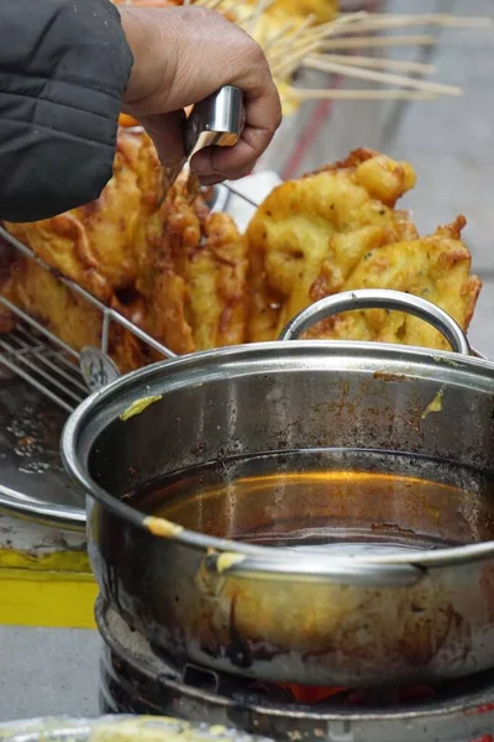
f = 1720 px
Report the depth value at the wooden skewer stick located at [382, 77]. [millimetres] Approx. 1593 mm
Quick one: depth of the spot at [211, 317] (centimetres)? Approx. 111.1 cm
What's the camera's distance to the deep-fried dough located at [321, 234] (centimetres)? Approx. 110.6 cm
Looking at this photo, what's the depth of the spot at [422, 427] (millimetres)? Approx. 875 mm
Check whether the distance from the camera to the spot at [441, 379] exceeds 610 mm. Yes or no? Yes
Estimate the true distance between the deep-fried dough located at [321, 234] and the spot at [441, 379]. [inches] Approx. 10.6 in
